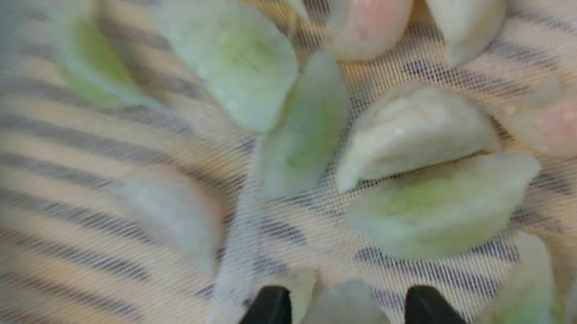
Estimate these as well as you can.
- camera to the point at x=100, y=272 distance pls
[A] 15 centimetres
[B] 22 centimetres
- [B]
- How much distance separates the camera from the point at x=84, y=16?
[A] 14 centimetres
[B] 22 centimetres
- [B]
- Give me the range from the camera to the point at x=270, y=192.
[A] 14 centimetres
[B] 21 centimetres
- [B]
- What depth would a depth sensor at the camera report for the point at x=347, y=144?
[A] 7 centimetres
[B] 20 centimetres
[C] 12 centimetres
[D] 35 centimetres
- [B]
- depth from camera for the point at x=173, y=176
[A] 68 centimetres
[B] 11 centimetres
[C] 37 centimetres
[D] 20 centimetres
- [D]
